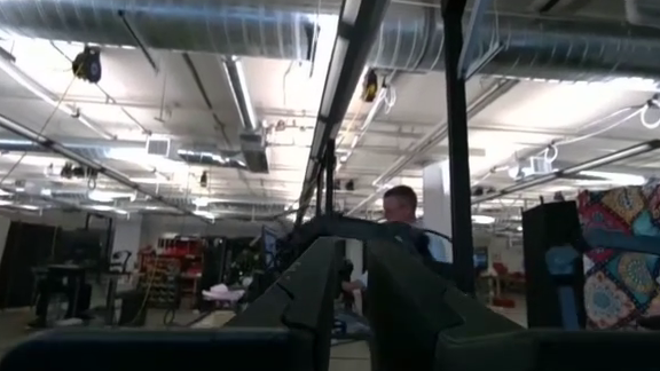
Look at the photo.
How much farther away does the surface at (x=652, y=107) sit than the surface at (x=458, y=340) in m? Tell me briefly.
That's about 3.43 meters.
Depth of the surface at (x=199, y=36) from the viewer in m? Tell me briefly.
Somewhere near 2.39 meters.
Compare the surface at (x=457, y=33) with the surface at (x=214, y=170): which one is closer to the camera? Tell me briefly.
The surface at (x=457, y=33) is closer to the camera.
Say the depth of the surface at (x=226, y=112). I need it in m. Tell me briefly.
Maybe 4.31 meters.
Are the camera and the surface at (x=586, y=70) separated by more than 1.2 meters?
Yes
